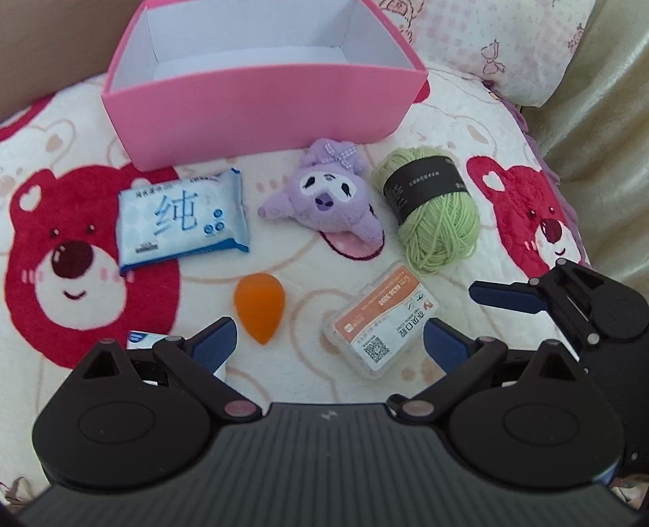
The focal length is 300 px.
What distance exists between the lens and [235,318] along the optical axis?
23.5cm

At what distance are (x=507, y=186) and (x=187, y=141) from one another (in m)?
0.392

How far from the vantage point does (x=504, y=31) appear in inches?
13.90

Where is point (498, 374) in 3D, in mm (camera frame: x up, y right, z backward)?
(-41, 56, -81)

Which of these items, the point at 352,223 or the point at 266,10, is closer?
the point at 352,223

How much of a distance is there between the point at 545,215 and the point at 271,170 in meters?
0.375

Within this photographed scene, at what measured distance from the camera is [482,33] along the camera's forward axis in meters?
0.363

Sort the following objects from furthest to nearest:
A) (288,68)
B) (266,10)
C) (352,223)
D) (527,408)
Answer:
1. (266,10)
2. (352,223)
3. (288,68)
4. (527,408)

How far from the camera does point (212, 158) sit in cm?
28.1

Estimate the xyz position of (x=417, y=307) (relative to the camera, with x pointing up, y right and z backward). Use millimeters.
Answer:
(-46, 73, -235)

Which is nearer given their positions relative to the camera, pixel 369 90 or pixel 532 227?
pixel 369 90

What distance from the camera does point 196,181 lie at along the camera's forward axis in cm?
25.1

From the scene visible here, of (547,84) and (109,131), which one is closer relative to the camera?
(109,131)

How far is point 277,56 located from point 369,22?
0.136 m

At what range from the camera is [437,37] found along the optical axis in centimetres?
37.4

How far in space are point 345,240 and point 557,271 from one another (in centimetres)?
18.5

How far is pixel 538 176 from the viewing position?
0.377 m

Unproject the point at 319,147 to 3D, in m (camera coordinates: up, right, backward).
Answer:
(0.098, -0.008, -0.281)

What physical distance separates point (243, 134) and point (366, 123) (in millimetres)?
124

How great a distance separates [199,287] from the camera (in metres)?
0.239

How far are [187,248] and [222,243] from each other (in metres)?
0.030

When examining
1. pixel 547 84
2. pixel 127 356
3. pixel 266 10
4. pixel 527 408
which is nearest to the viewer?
pixel 527 408

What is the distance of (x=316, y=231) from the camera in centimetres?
28.0
